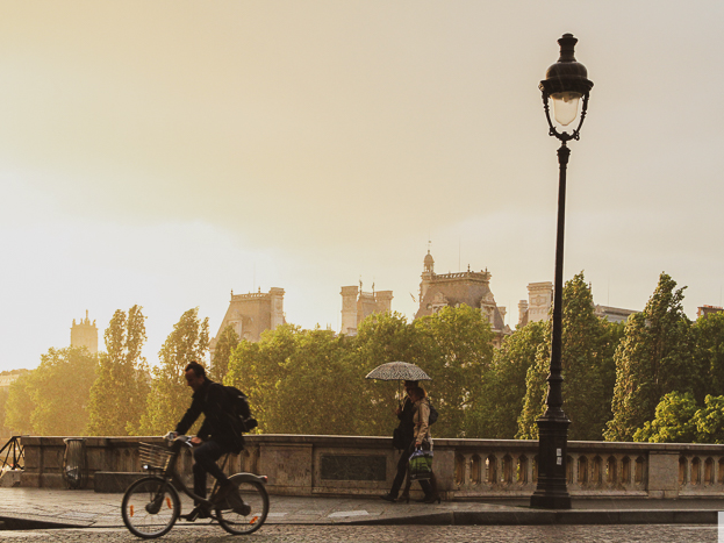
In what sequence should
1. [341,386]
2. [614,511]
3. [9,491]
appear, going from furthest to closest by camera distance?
1. [341,386]
2. [9,491]
3. [614,511]

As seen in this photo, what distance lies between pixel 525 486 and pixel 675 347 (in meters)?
42.5

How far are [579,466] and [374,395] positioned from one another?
49.0 m

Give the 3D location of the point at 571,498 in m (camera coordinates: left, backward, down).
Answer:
(-3.21, -15.66, 3.48)

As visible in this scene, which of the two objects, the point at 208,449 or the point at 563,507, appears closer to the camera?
the point at 208,449

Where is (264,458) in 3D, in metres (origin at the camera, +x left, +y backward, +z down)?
(1.52, -15.88, 2.91)

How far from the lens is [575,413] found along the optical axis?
6003 centimetres

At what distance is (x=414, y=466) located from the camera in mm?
14481

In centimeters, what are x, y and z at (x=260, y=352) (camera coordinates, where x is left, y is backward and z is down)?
(685, -6922, 551)

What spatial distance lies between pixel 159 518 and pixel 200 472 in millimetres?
658

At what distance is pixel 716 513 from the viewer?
1448cm

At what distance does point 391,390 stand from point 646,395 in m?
16.2

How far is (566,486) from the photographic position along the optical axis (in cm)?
1497

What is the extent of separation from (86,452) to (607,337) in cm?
5080

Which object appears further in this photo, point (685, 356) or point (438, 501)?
point (685, 356)

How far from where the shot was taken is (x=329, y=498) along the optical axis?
1547 centimetres

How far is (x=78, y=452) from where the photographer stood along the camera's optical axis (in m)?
18.8

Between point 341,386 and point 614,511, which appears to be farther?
point 341,386

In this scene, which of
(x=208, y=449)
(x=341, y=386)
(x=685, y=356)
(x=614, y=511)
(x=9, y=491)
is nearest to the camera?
(x=208, y=449)

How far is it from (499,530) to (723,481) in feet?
21.4

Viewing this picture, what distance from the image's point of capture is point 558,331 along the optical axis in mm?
14923

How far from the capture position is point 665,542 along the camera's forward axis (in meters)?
11.5

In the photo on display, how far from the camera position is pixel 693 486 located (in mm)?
16941
